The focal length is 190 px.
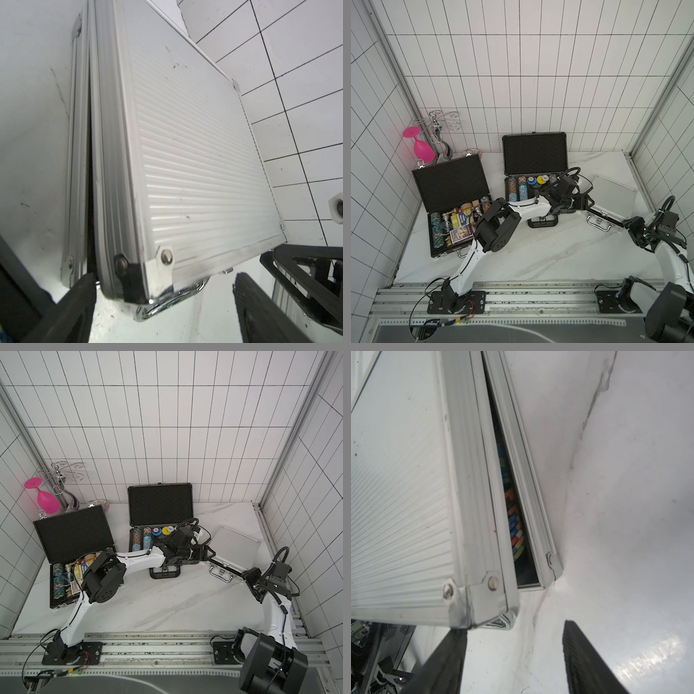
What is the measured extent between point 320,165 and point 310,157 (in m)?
0.021

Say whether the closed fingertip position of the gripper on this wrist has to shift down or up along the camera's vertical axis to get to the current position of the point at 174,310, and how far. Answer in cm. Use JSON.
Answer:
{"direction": "down", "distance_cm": 8.2}

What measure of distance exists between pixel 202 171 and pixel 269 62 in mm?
345

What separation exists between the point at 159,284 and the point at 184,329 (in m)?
0.170

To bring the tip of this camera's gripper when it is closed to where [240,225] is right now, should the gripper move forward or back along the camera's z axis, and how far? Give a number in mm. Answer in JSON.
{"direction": "forward", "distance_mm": 49}

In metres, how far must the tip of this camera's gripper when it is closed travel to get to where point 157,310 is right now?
0.112

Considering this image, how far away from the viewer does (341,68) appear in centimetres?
32.4

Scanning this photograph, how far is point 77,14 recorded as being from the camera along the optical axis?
17.5cm

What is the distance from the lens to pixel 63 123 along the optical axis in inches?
5.75

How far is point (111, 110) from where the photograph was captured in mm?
96

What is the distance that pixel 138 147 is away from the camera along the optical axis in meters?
0.091

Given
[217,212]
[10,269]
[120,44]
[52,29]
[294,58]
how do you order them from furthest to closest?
1. [294,58]
2. [52,29]
3. [217,212]
4. [120,44]
5. [10,269]

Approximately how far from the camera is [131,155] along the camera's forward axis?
8.7 centimetres

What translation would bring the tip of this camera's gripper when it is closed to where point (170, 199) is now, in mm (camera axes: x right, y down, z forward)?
(6, -37, 4)

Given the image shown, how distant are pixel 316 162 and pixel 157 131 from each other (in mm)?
399

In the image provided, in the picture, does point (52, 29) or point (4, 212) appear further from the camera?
point (52, 29)

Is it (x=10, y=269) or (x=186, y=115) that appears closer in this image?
(x=10, y=269)

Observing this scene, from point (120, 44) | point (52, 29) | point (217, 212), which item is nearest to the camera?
point (120, 44)

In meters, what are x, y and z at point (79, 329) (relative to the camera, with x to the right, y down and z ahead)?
(-0.038, 0.061, 0.077)

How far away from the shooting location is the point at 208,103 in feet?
0.557

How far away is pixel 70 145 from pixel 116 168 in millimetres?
76

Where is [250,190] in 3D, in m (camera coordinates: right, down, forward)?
(0.072, 0.017, 0.182)

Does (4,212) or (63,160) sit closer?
(4,212)

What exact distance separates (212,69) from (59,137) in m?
0.170

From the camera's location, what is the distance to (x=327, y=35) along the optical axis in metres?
0.319

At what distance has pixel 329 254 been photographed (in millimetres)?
195

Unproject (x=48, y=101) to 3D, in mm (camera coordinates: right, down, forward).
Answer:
(-94, -50, 140)
